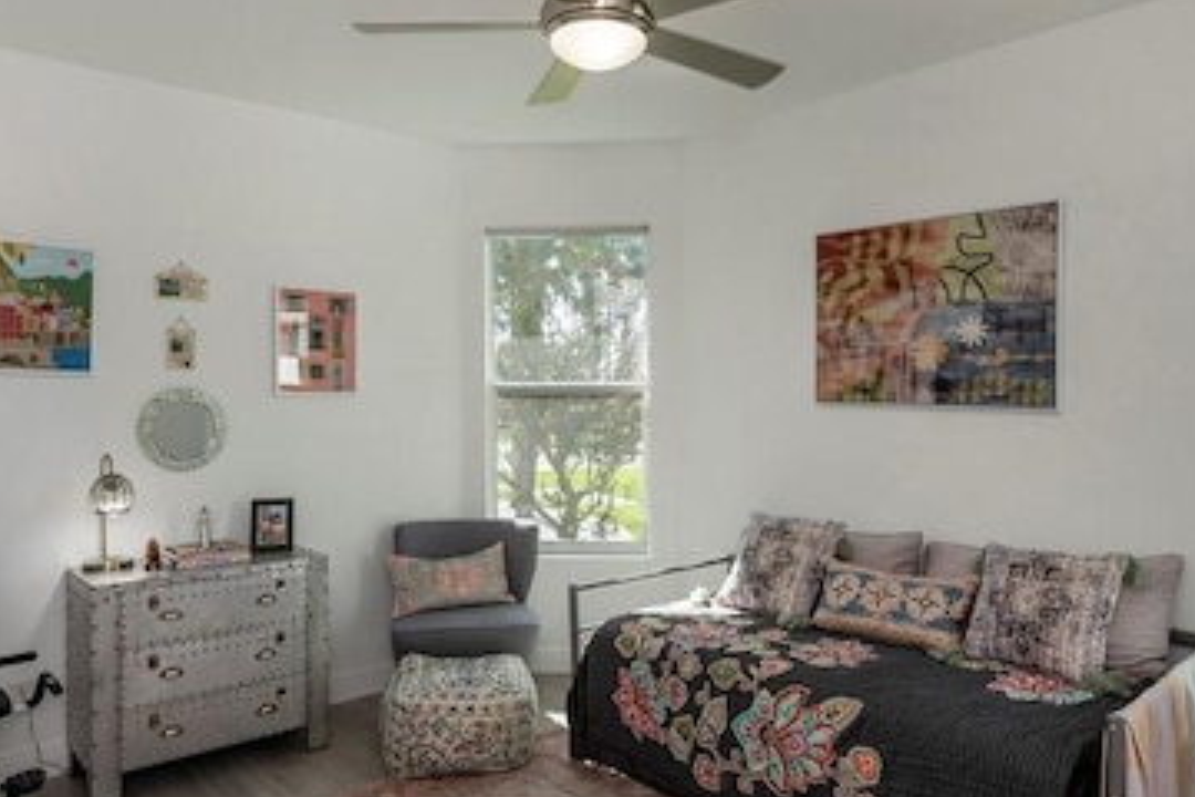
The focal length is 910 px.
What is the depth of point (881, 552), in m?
3.646
